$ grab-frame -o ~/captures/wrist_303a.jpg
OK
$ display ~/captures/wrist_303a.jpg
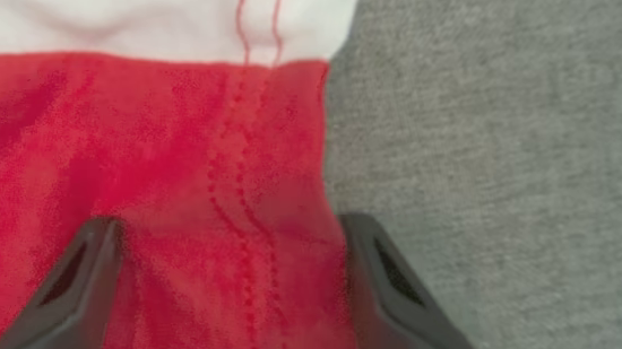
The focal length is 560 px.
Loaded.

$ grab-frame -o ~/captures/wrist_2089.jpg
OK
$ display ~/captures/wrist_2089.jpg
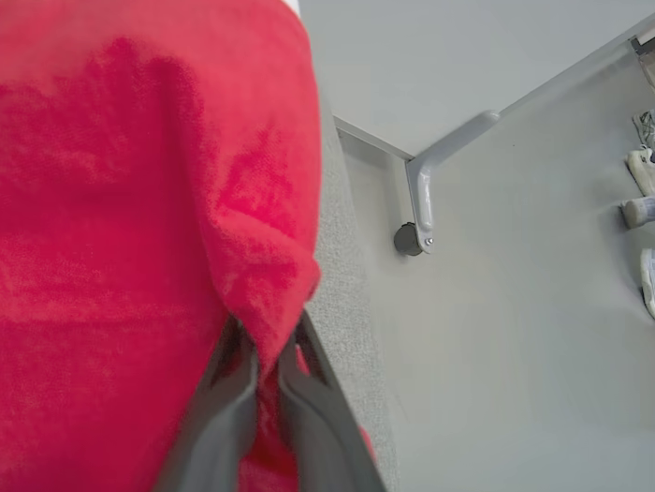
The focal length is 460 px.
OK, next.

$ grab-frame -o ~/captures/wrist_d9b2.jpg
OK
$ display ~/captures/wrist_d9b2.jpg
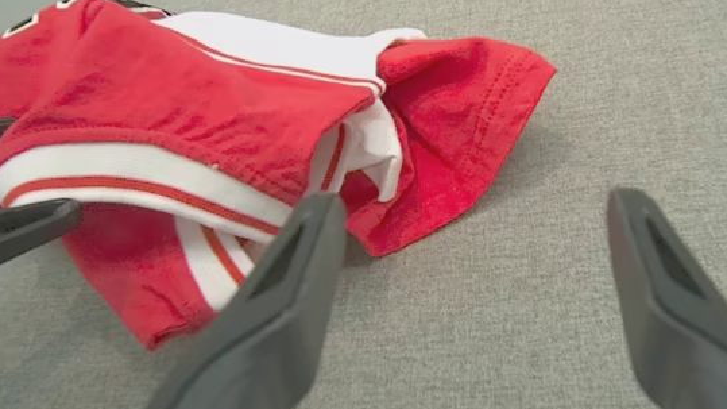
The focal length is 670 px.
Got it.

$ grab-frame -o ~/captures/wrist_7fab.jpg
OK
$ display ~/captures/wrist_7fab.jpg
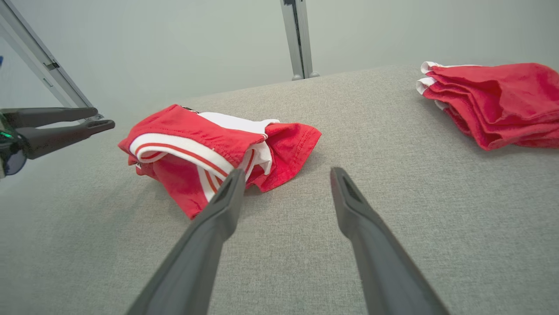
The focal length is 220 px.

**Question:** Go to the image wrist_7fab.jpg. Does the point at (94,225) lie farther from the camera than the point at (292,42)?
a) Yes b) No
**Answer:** b

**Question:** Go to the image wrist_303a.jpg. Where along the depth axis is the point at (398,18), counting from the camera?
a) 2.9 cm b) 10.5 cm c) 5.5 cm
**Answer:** b

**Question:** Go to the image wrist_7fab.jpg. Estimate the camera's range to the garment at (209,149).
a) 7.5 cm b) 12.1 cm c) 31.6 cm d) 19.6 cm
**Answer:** d

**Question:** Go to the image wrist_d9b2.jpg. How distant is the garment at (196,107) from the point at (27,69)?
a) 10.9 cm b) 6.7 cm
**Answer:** b

